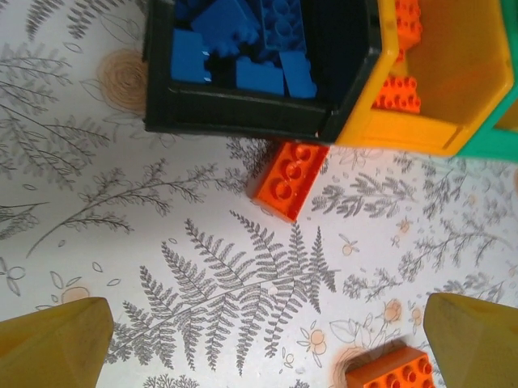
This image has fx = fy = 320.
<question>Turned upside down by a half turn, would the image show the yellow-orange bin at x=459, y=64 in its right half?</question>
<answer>no</answer>
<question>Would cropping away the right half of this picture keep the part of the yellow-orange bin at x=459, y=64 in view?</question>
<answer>no</answer>
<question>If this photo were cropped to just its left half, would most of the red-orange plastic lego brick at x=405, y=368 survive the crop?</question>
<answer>no</answer>
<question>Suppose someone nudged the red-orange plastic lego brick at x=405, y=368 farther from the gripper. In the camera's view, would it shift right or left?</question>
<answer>right</answer>
